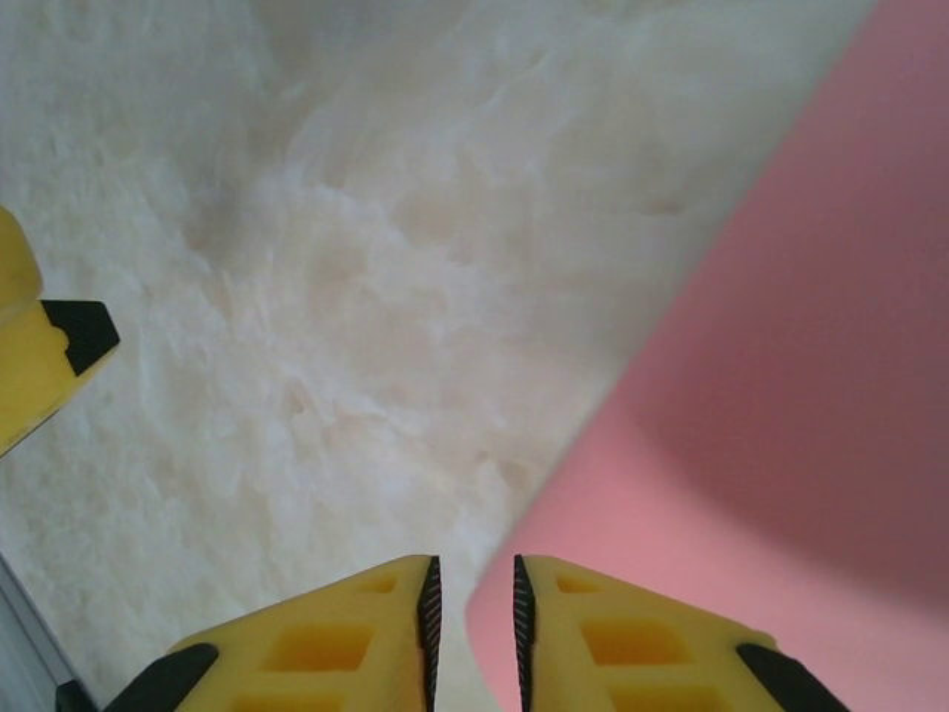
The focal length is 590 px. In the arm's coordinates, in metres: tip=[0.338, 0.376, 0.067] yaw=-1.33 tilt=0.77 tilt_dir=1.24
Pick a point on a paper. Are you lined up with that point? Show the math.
Paper: at (786, 401)
Spot straight below the gripper: (625, 501)
Offset right in the image ≈ 0.033 m
Offset up in the image ≈ 0.026 m
Image right, in the arm's axes = (cos(yaw), sin(yaw)) = (cos(-1.33), sin(-1.33)) = (0.238, -0.971)
Image up, in the arm's axes = (-sin(yaw), cos(yaw)) = (0.971, 0.238)
Move = offset right · image right + offset up · image up = 0.033 · (0.238, -0.971) + 0.026 · (0.971, 0.238) = (0.033, -0.026) m
Goal = tip + move = (0.338, 0.376) + (0.033, -0.026) = (0.371, 0.350) m
Distance to move = √(0.033² + (-0.026)²) = 0.042 m
Lined up (within 0.02 m)? 0.042 ≥ 0.02, so no
